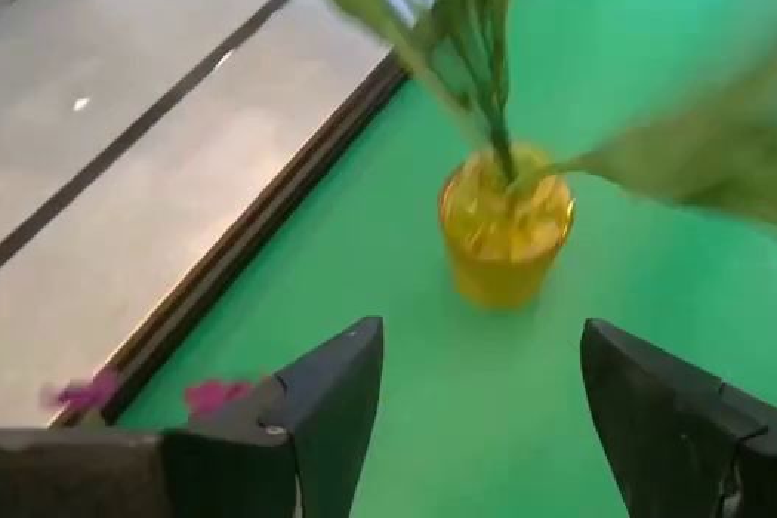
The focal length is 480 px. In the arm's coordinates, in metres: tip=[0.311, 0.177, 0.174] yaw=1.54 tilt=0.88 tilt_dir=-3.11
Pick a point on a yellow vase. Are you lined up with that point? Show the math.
Yellow vase: at (506, 230)
Where the gripper would land, going straight down: (484, 453)
Gap right in the image ≈ 0.015 m
Gap up in the image ≈ 0.094 m
Image right, in the arm's axes = (cos(yaw), sin(yaw)) = (cos(1.54), sin(1.54)) = (0.031, 1.000)
Image up, in the arm's axes = (-sin(yaw), cos(yaw)) = (-1.000, 0.031)
Move = gap right × image right + gap up × image up = 0.015 × (0.031, 1.000) + 0.094 × (-1.000, 0.031) = (-0.094, 0.018) m
Goal = tip + move = (0.311, 0.177) + (-0.094, 0.018) = (0.217, 0.195) m
Length of the move = √((-0.094)² + 0.018²) = 0.096 m
Lined up (within 0.02 m)? 0.096 ≥ 0.02, so no
